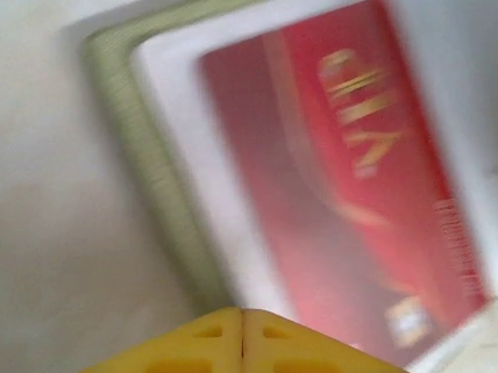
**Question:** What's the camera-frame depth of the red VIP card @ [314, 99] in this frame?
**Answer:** around 4.0 in

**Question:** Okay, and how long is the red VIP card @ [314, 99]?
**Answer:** around 3.3 in

